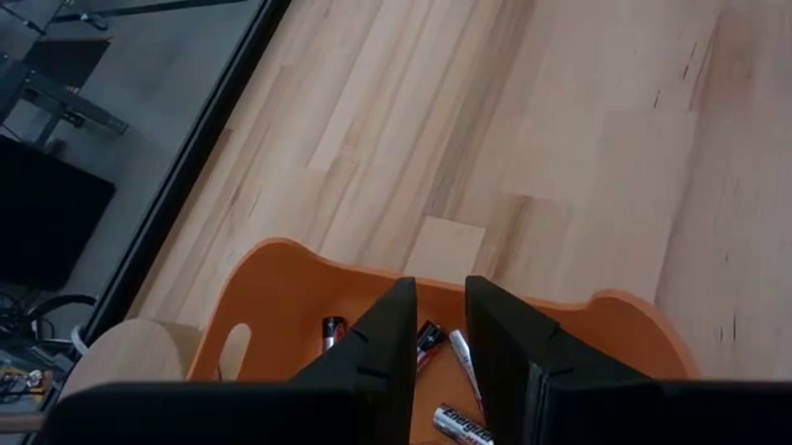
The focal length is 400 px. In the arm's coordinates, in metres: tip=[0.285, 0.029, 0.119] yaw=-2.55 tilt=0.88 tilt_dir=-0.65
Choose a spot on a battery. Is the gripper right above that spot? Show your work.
Battery: at (458, 427)
Going straight down, the gripper lands at: (505, 360)
Error right in the image ≈ -0.023 m
Error up in the image ≈ -0.031 m
Image right, in the arm's axes = (cos(yaw), sin(yaw)) = (cos(-2.55), sin(-2.55)) = (-0.830, -0.558)
Image up, in the arm's axes = (-sin(yaw), cos(yaw)) = (0.558, -0.830)
Move = error right × image right + error up × image up = -0.023 × (-0.830, -0.558) + (-0.031) × (0.558, -0.830) = (0.002, 0.039) m
New position = tip + move = (0.285, 0.029) + (0.002, 0.039) = (0.287, 0.068) m
Length of the move = √(0.002² + 0.039²) = 0.039 m
Lined up (within 0.02 m)? 0.039 ≥ 0.02, so no
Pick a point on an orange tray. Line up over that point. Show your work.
Orange tray: at (290, 288)
Going straight down, the gripper lands at: (505, 360)
Error right in the image ≈ -0.109 m
Error up in the image ≈ 0.039 m
Image right, in the arm's axes = (cos(yaw), sin(yaw)) = (cos(-2.55), sin(-2.55)) = (-0.830, -0.558)
Image up, in the arm's axes = (-sin(yaw), cos(yaw)) = (0.558, -0.830)
Move = error right × image right + error up × image up = -0.109 × (-0.830, -0.558) + 0.039 × (0.558, -0.830) = (0.112, 0.028) m
New position = tip + move = (0.285, 0.029) + (0.112, 0.028) = (0.397, 0.057) m
Length of the move = √(0.112² + 0.028²) = 0.115 m
Lined up before the move (within 0.02 m)? 0.115 ≥ 0.02, so no
